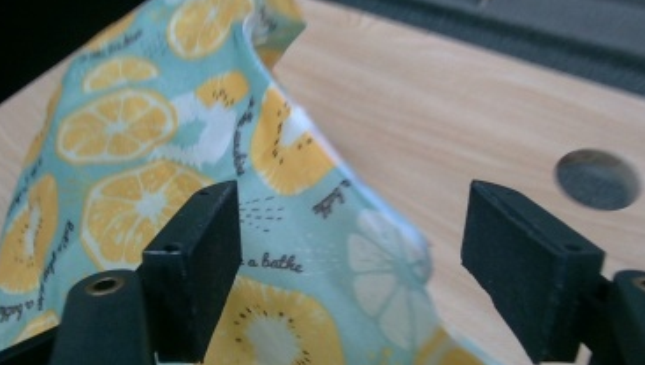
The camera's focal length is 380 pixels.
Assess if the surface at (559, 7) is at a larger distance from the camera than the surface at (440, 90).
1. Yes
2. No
1. Yes
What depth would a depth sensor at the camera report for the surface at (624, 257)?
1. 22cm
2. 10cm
1. 22cm
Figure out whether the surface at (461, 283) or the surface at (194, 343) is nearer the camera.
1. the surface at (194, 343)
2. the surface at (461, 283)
1. the surface at (194, 343)
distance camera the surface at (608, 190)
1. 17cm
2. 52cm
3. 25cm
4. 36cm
3. 25cm
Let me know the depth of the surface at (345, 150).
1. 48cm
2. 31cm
2. 31cm
